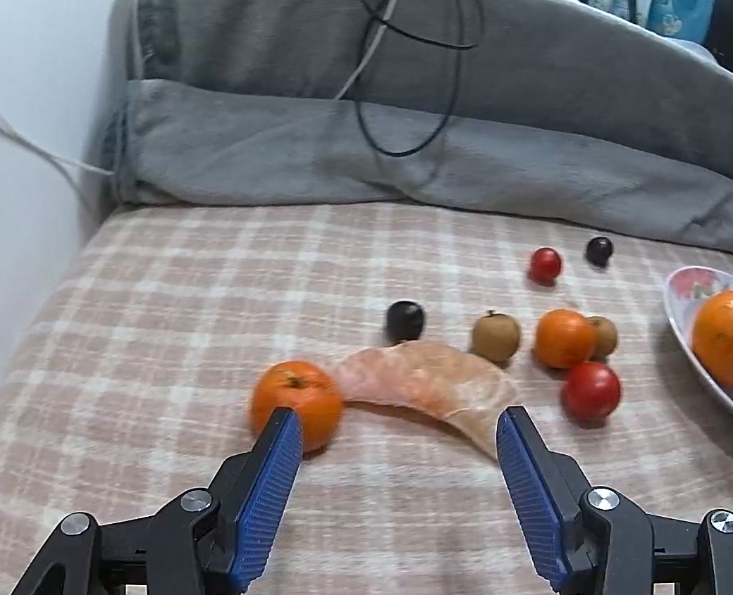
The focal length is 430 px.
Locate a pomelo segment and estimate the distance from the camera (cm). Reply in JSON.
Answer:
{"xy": [430, 386], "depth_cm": 19.8}

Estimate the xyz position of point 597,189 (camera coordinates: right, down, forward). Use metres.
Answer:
(0.209, -0.101, 0.345)

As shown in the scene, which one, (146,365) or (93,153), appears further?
(93,153)

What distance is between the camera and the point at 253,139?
329 millimetres

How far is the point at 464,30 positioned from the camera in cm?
28.6

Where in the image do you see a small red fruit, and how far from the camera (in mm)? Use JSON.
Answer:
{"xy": [544, 266], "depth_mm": 286}

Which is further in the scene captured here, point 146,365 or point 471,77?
point 471,77

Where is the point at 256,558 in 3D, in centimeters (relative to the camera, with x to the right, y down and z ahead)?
(-2.3, 5.3, 7.5)

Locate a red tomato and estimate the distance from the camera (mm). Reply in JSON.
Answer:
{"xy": [592, 393], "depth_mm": 195}

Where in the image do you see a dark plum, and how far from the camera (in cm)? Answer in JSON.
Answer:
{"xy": [407, 320], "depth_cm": 23.5}

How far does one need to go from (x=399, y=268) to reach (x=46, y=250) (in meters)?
0.262

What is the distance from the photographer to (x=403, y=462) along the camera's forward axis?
7.23 inches

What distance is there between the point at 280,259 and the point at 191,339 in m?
0.085

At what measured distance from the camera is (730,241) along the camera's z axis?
364 millimetres

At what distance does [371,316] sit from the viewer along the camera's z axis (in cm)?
25.7

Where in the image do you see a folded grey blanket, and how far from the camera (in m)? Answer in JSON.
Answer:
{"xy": [405, 139], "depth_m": 0.337}

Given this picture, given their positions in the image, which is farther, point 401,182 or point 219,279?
point 401,182

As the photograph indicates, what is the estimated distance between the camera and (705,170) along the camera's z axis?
0.359m

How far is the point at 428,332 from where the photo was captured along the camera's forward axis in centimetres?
25.0

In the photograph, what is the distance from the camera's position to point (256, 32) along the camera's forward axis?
0.309 m

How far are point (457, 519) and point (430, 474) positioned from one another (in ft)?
0.079

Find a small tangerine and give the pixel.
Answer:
(299, 400)

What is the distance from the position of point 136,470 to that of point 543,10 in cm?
43.0
